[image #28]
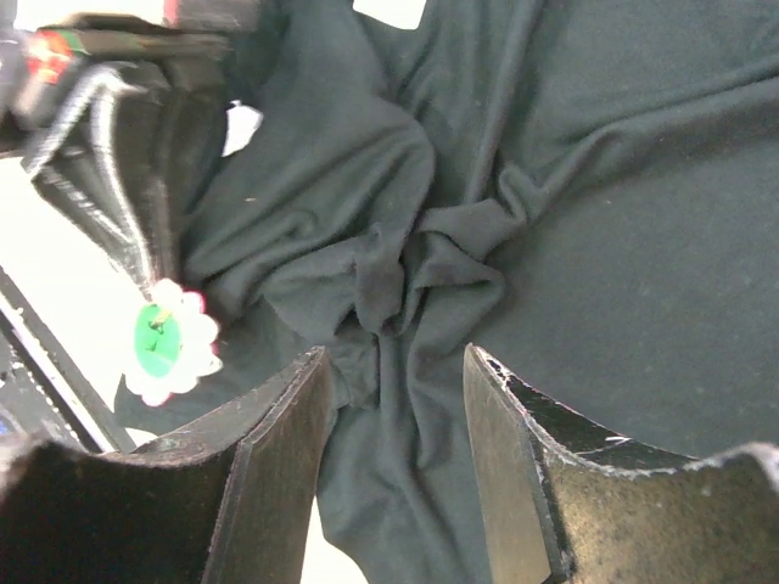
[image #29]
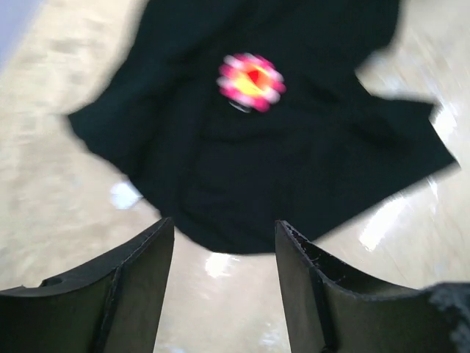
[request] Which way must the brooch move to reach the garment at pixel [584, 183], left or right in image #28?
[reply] Right.
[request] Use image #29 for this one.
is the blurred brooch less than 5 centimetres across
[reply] No.
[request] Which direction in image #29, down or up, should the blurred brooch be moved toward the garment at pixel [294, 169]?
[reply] Down.
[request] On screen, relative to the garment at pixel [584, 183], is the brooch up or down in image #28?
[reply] Down.
